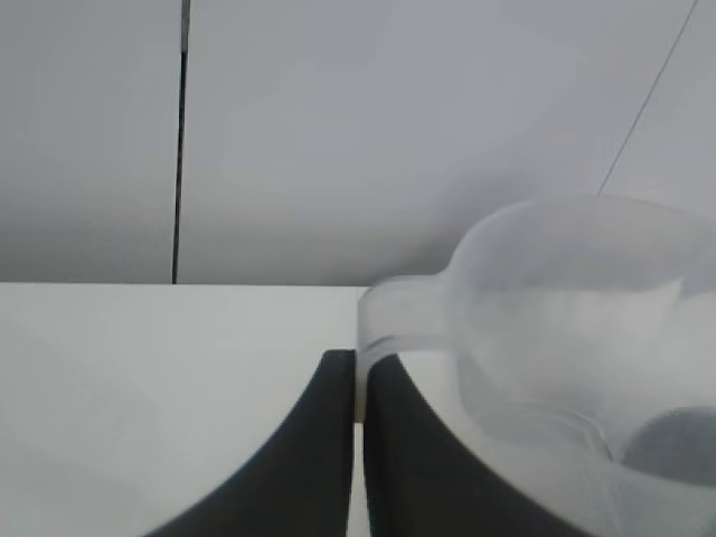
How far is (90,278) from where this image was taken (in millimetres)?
498

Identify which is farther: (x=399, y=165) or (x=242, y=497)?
(x=399, y=165)

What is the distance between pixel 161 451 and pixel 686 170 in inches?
23.97

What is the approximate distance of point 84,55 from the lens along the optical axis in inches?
15.58

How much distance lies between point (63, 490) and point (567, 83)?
1.620ft

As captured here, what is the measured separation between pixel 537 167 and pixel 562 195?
55 mm

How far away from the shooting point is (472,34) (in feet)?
1.55

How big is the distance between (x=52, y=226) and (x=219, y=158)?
5.60 inches

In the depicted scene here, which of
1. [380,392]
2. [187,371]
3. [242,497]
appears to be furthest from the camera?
[187,371]

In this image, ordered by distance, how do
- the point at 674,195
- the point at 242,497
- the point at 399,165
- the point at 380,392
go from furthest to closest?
the point at 674,195
the point at 399,165
the point at 380,392
the point at 242,497

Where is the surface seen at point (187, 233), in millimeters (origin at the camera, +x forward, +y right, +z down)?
(503, -154, -18)

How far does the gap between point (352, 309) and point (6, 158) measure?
0.28 m

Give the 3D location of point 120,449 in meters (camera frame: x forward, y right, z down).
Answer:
(0.313, -0.132, 0.105)

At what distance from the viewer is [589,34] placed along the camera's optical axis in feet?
1.66

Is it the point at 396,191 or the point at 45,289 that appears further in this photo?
the point at 396,191

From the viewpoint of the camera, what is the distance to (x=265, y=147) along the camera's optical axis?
0.48m

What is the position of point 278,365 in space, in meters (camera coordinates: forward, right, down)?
(0.388, -0.059, 0.075)

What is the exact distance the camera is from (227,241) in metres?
0.52

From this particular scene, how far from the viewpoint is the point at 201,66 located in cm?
42.2

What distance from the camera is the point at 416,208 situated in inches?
22.28

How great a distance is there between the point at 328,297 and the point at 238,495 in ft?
1.30

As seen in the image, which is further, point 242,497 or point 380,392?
point 380,392

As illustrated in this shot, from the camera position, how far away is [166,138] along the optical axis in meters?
0.45
